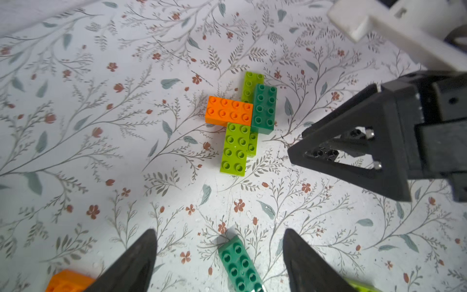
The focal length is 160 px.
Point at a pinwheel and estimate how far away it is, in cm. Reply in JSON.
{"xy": [240, 121], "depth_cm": 22.8}
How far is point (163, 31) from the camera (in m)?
0.299
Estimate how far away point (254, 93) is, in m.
0.252
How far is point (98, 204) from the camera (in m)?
0.224
